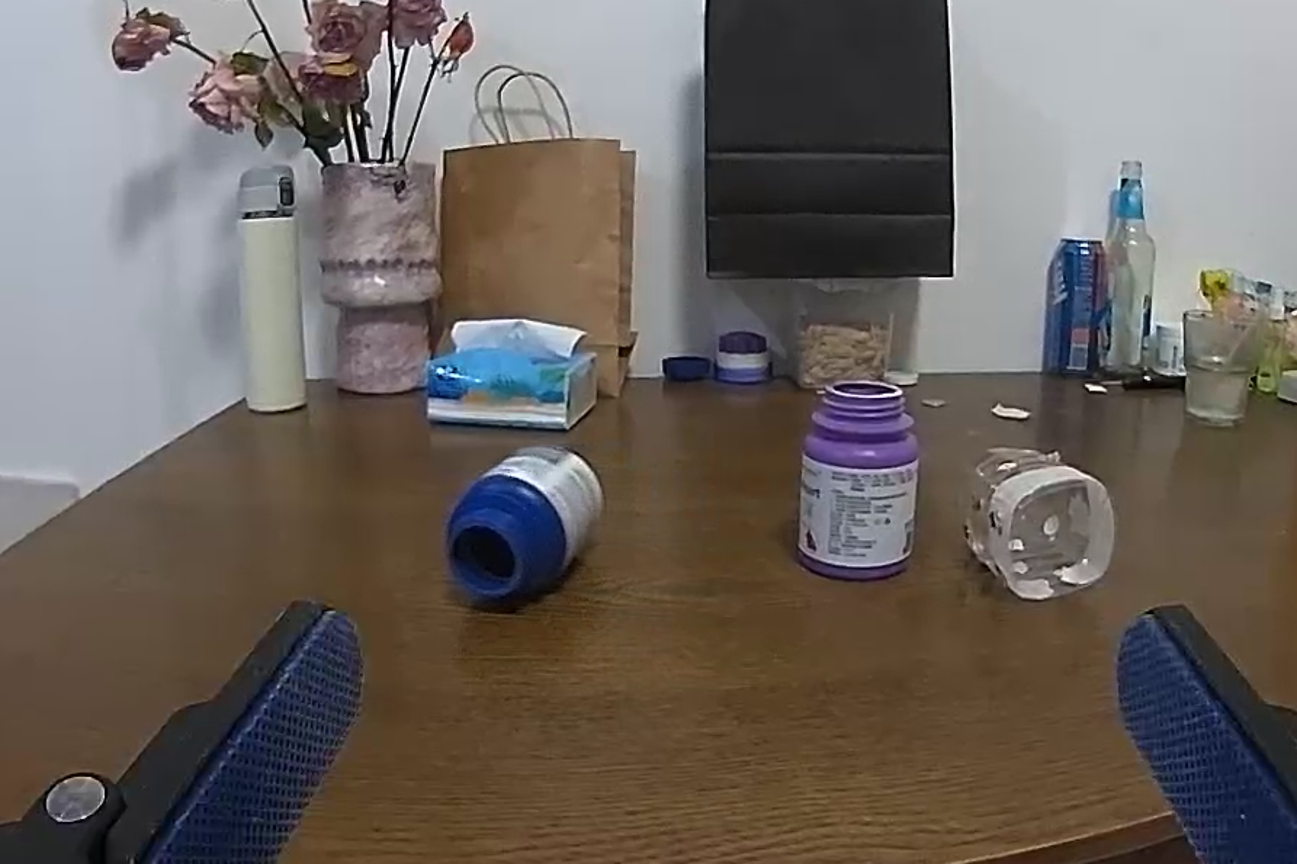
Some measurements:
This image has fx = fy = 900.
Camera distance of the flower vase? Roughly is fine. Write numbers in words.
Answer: eight hundred fifty-two millimetres
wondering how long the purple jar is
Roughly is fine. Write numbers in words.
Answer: one hundred five millimetres
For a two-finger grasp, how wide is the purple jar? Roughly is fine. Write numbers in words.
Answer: sixty-two millimetres
